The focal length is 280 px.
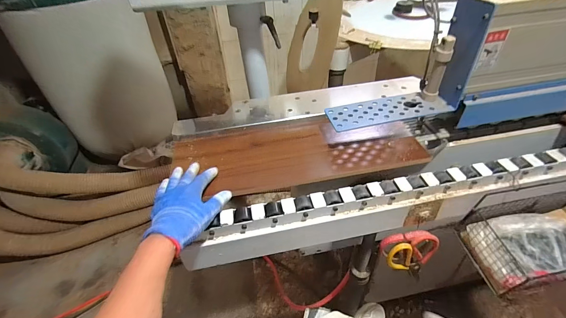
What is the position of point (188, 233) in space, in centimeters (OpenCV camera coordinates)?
(-12.6, 10.0, 37.9)

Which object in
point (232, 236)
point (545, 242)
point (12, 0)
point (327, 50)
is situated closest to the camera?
point (232, 236)

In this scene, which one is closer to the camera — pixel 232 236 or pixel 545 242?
pixel 232 236

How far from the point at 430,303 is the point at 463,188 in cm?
91.8

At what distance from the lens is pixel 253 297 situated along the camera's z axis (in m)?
1.238

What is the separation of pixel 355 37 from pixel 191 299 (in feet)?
4.238

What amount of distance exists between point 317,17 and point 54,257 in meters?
1.678

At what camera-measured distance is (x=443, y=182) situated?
47.5 cm

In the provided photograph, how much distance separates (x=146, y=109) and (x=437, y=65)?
1657 millimetres

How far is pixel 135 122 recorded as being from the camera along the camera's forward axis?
176.1 centimetres

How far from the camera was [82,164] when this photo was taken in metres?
1.753

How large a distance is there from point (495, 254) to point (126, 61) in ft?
5.628

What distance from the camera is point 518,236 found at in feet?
1.748

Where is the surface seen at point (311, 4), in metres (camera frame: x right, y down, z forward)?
(0.122, -0.650, 1.172)

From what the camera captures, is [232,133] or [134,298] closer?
[134,298]

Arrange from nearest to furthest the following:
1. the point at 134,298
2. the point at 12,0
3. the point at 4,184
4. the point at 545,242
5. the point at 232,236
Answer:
1. the point at 134,298
2. the point at 232,236
3. the point at 545,242
4. the point at 12,0
5. the point at 4,184

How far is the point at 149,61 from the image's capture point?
1.647 metres

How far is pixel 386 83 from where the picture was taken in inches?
27.06

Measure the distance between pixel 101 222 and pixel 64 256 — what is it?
0.749ft

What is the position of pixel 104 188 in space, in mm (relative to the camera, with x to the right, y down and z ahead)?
(-922, 153, 1463)

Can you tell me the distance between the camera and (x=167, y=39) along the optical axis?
6.181 feet

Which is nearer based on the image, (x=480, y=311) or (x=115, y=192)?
(x=480, y=311)

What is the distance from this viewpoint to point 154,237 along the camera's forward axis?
0.363 metres
